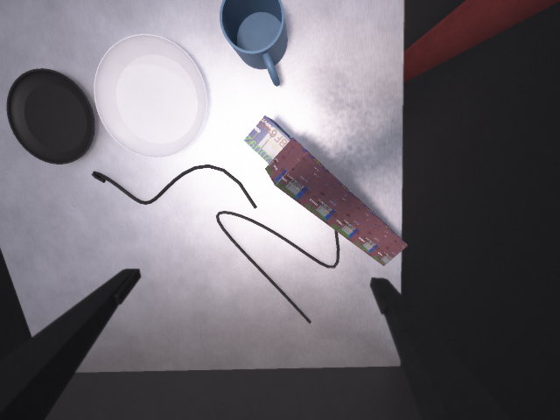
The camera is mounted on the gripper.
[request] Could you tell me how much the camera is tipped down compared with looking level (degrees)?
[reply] 75 degrees
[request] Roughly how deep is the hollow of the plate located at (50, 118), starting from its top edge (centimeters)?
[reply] 1 centimeter
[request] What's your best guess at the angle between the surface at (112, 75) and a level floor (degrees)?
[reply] 39 degrees
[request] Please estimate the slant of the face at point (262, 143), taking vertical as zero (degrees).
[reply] 90 degrees
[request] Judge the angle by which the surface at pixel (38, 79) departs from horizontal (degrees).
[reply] 21 degrees
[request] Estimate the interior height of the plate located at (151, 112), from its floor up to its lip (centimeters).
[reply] 2 centimeters
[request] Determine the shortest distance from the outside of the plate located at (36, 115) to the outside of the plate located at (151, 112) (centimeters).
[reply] 2 centimeters
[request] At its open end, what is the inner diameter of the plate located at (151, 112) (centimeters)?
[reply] 18 centimeters
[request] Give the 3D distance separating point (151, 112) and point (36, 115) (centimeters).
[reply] 20 centimeters
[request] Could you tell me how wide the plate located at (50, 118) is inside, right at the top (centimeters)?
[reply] 14 centimeters
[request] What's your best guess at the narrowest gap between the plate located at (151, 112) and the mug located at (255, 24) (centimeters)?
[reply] 6 centimeters
